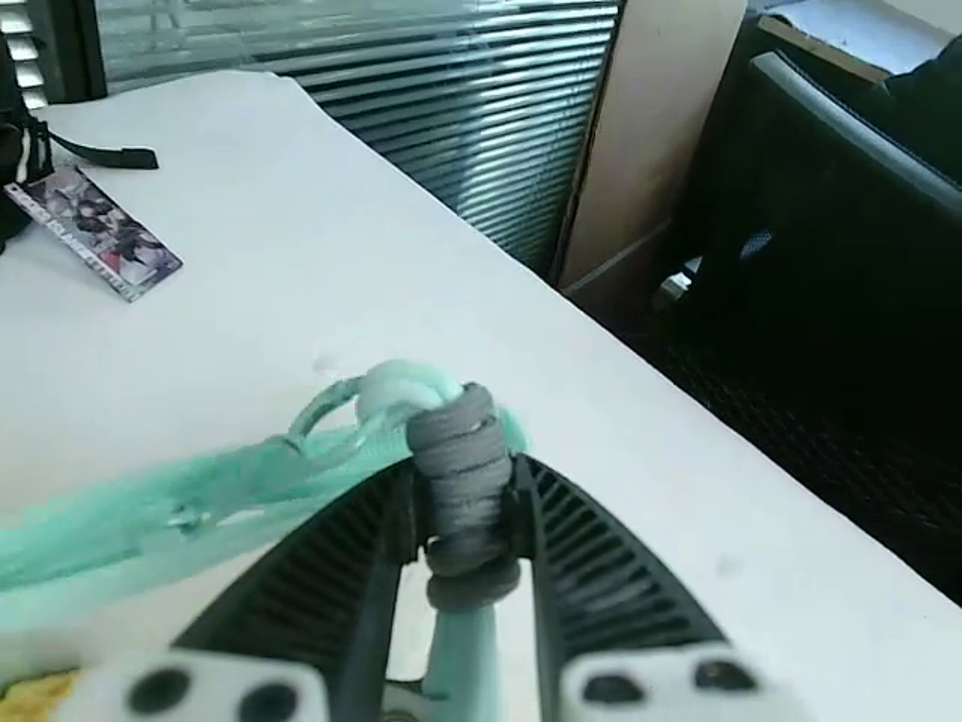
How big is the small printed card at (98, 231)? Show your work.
Actual size: about 10.8 cm
Endpoints: (41, 180), (156, 283)
Size in pixels = sqrt((156 - 41)^2 + (283 - 180)^2) = 154 px
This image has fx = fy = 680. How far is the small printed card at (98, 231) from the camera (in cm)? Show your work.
Depth = focal length * actual size / size in pixels = 680 * 10.8 / 154 = 47.7 cm
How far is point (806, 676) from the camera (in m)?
0.378
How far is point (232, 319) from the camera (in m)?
0.460
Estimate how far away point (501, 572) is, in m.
0.129
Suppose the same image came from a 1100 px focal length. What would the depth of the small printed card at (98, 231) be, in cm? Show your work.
Depth = focal length * actual size / size in pixels = 1100 * 10.8 / 154 = 77.1 cm
